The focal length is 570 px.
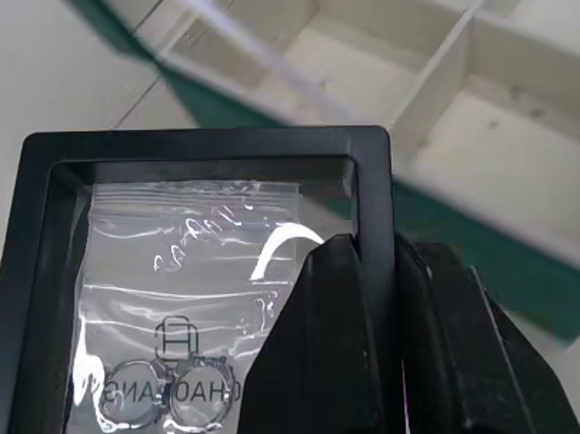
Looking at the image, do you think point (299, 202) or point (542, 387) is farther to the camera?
point (299, 202)

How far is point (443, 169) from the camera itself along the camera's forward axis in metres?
0.216

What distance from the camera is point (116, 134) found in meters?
0.108

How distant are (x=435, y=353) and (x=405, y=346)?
0.71 inches

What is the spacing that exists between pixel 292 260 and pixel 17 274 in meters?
0.048

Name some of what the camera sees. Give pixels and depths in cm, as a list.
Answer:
- display case [195, 311]: 10.3 cm

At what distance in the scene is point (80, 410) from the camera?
0.099m

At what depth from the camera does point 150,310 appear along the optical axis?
103 mm

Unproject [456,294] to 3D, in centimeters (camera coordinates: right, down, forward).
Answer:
(2.2, 1.0, 7.3)

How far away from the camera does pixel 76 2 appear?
0.178 meters

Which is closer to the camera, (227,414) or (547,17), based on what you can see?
(227,414)

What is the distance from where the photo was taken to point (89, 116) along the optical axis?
27.8cm

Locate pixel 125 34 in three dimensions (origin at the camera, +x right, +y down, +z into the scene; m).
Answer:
(-0.056, -0.062, 0.194)

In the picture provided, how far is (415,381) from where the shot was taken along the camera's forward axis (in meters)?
0.076

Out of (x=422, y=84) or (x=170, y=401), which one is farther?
(x=422, y=84)

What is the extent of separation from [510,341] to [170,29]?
18.5 cm

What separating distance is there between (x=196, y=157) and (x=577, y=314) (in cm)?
12.0

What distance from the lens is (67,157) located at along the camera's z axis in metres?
0.107
